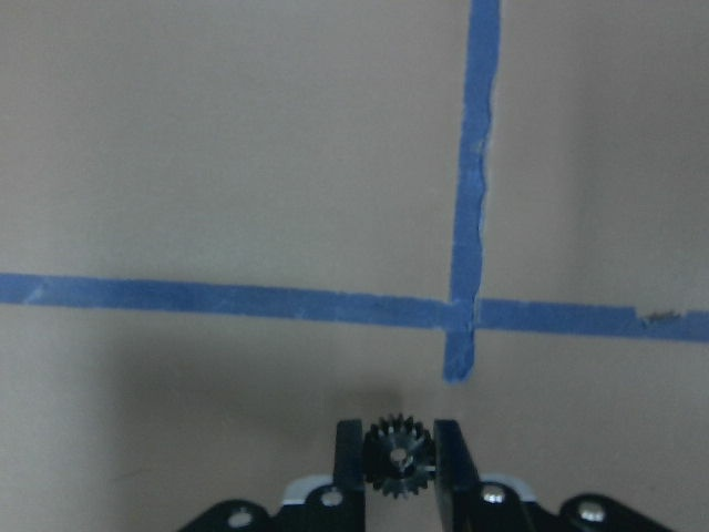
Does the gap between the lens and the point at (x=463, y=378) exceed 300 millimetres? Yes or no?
no
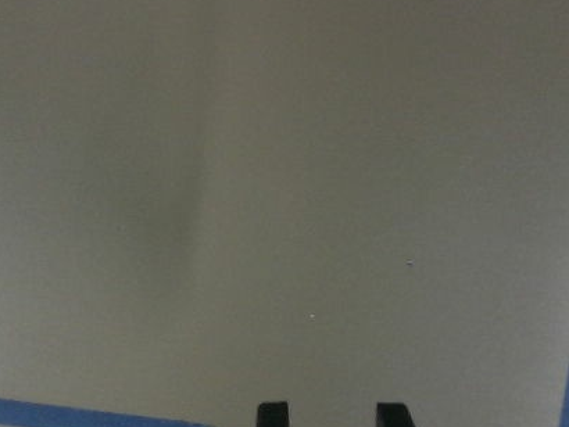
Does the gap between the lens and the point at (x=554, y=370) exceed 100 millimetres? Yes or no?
yes
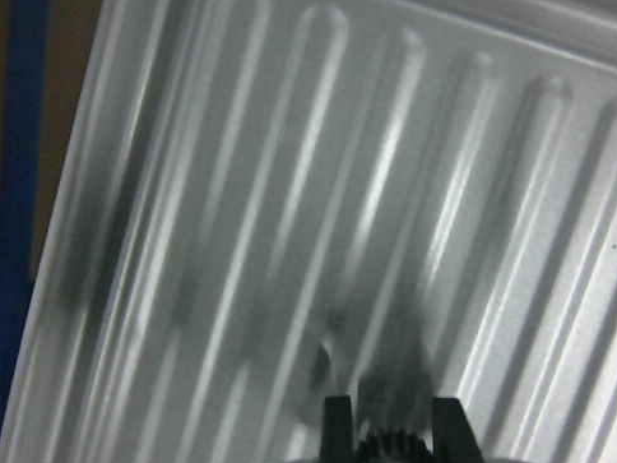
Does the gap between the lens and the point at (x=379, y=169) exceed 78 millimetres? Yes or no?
yes
